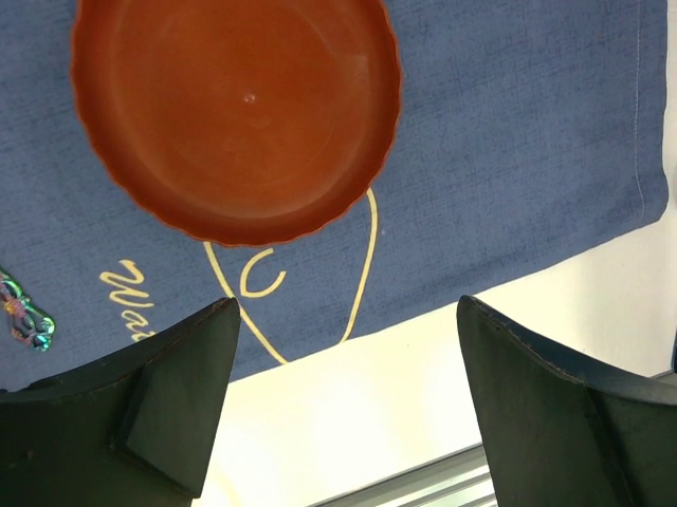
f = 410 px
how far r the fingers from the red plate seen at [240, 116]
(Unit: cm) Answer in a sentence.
From the fingertips, the distance to the red plate comes to 15.0 centimetres.
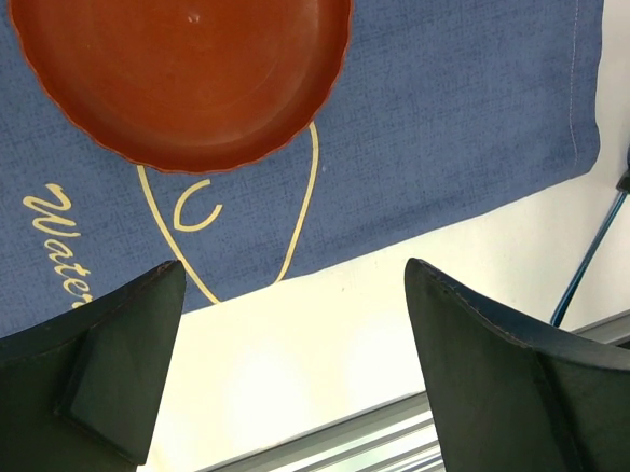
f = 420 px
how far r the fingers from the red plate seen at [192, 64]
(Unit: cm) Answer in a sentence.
From the fingertips, the distance to the red plate comes to 15.3 centimetres.
